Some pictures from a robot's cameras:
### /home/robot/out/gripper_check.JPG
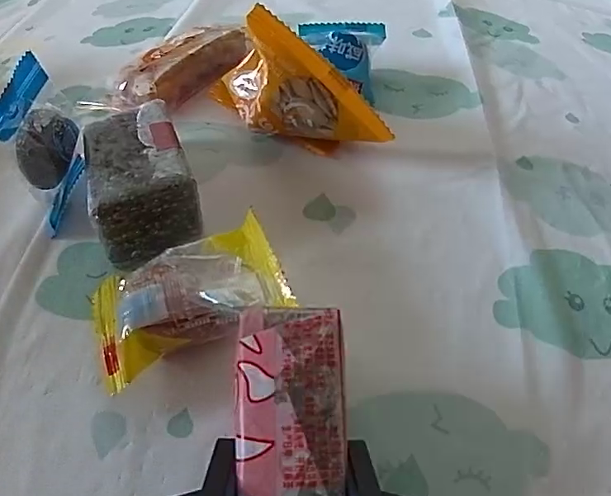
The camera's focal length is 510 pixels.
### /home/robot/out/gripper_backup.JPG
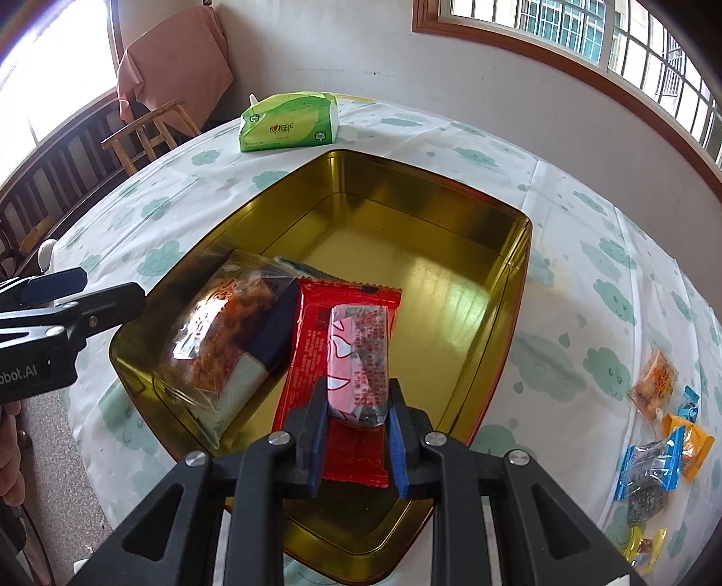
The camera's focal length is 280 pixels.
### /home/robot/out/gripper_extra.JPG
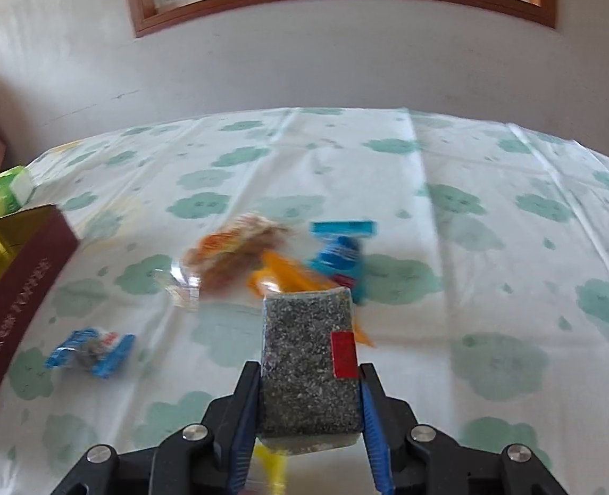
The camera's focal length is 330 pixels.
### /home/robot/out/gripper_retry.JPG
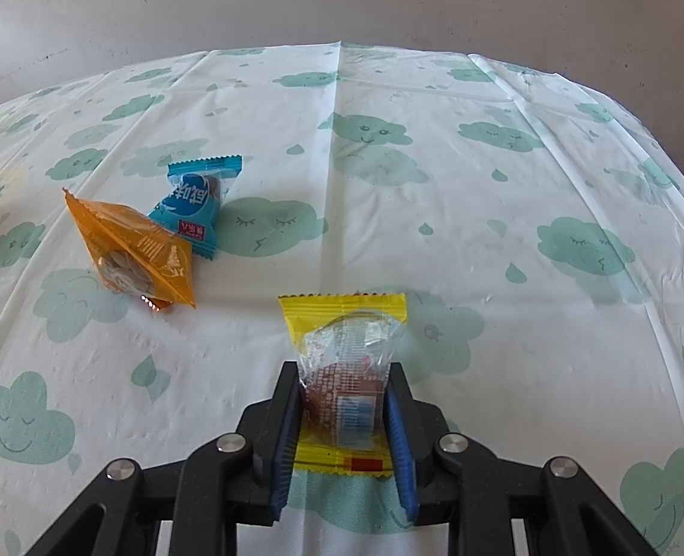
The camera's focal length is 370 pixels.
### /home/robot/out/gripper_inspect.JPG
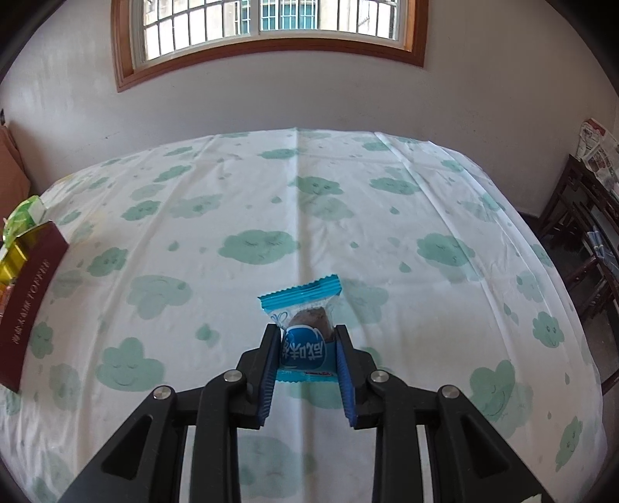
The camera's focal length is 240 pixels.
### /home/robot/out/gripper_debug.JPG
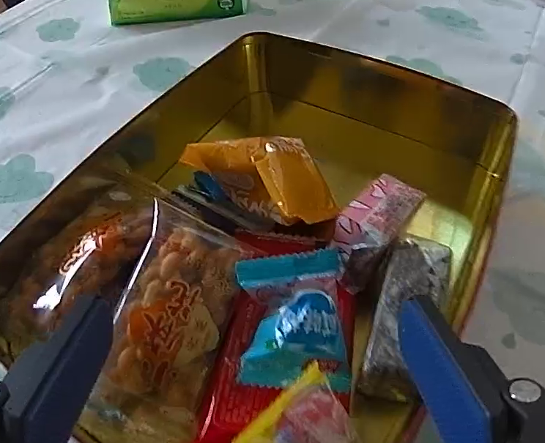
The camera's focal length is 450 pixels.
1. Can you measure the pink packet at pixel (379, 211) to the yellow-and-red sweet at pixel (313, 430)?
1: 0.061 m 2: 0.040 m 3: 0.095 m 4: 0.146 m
3
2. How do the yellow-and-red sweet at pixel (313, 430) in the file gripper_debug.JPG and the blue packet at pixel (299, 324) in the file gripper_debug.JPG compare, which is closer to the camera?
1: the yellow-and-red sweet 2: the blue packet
1
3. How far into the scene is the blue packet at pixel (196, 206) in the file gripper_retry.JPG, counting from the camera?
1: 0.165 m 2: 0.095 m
1
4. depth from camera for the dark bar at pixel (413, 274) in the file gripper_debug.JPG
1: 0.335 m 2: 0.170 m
2
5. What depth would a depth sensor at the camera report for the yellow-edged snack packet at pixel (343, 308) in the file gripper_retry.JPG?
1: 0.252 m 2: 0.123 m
2
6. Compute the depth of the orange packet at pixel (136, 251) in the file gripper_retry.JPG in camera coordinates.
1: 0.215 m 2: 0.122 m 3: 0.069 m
2
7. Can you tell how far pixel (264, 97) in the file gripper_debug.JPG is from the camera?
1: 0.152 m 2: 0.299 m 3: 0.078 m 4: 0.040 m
2
